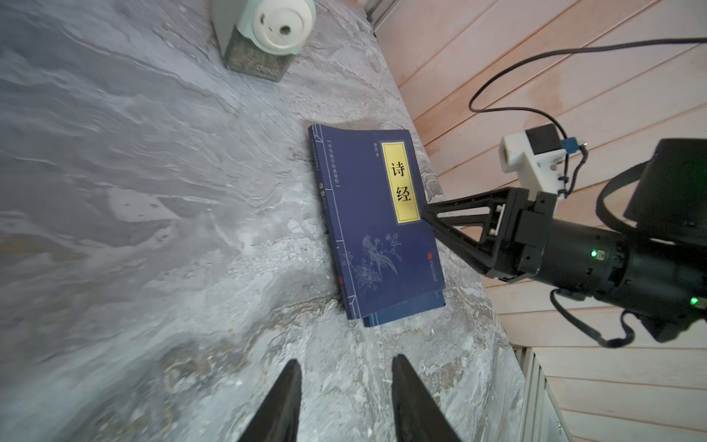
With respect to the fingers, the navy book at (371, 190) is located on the right.
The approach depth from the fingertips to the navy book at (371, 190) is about 19cm.
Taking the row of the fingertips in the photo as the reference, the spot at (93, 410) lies below it.
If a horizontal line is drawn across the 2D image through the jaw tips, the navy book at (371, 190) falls above it.
